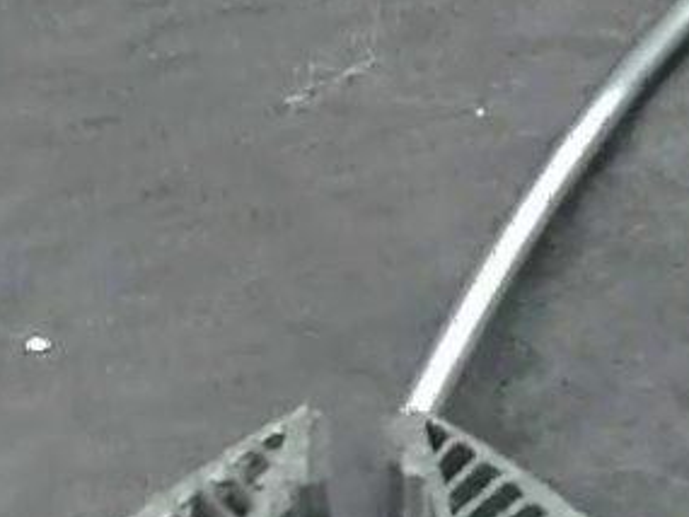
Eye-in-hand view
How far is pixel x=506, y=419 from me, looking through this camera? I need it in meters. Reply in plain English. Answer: From the viewpoint of this photo, pixel x=506, y=419 is 0.134 metres away.
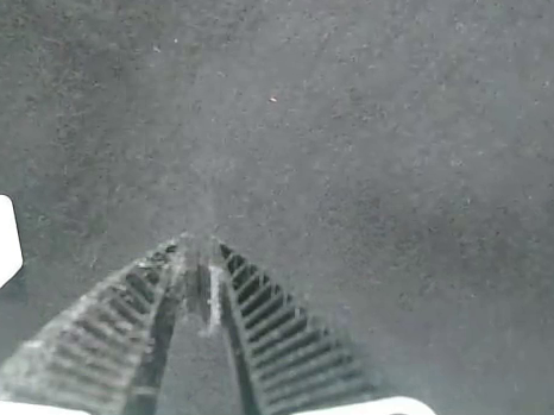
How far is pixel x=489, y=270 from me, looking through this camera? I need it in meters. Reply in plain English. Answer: From the viewpoint of this photo, pixel x=489, y=270 is 0.210 metres away.
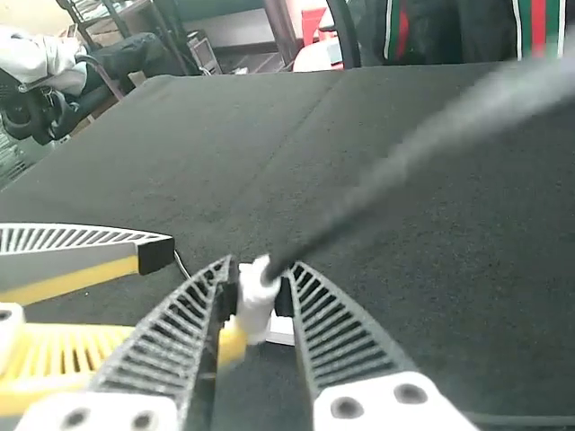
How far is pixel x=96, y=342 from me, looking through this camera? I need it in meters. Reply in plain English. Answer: From the viewpoint of this photo, pixel x=96, y=342 is 0.110 metres away.
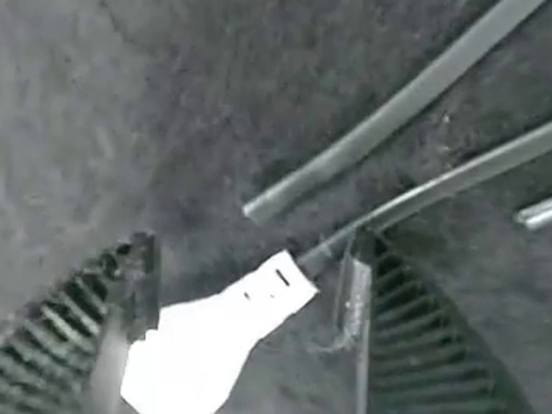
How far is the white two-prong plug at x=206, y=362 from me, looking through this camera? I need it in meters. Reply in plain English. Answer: From the viewpoint of this photo, the white two-prong plug at x=206, y=362 is 0.135 metres away.
